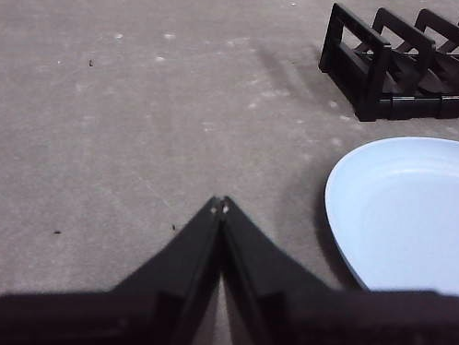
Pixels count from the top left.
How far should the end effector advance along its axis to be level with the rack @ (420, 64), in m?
The rack @ (420, 64) is 0.275m ahead.

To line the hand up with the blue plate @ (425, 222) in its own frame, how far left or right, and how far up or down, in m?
The gripper should go 0.140m right and 0.090m down.

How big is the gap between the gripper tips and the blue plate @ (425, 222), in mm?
About 211mm straight-line.

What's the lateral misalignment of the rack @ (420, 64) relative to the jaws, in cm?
18.8cm right, more or less.

